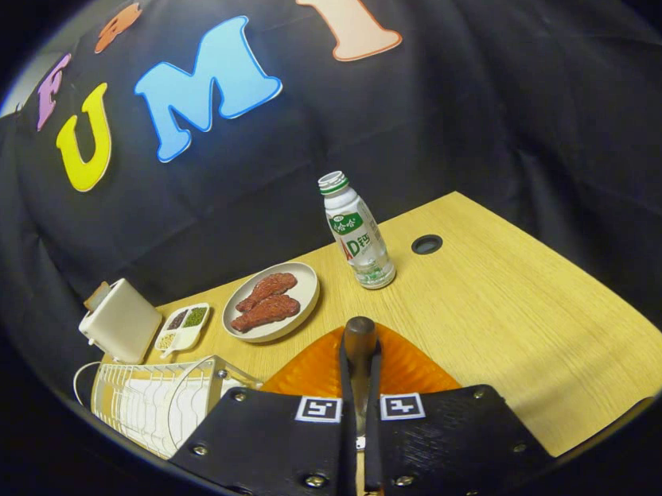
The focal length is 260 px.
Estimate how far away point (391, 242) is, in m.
0.50
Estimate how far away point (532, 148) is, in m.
0.54
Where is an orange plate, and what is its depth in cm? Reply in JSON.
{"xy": [402, 370], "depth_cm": 9.4}
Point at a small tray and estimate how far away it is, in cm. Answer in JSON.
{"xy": [182, 326], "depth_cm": 42.7}
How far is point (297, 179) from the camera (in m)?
0.54
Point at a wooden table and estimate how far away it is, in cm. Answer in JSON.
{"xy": [521, 310], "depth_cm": 23.7}
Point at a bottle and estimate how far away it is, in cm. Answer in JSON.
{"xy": [356, 230], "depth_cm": 33.1}
